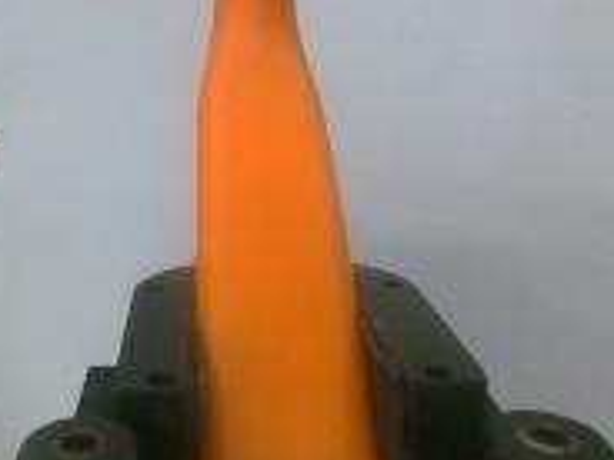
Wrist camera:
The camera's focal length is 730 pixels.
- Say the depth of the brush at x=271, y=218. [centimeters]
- 9.1 centimeters
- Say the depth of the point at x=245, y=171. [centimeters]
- 9.3 centimeters
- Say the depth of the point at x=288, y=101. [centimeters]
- 9.9 centimeters
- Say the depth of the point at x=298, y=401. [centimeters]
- 8.3 centimeters
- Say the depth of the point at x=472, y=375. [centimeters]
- 7.8 centimeters
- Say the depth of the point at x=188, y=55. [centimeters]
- 32.3 centimeters
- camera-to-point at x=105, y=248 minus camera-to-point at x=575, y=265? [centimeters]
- 4.6 centimeters
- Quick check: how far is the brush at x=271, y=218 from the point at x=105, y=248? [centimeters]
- 17.7 centimeters
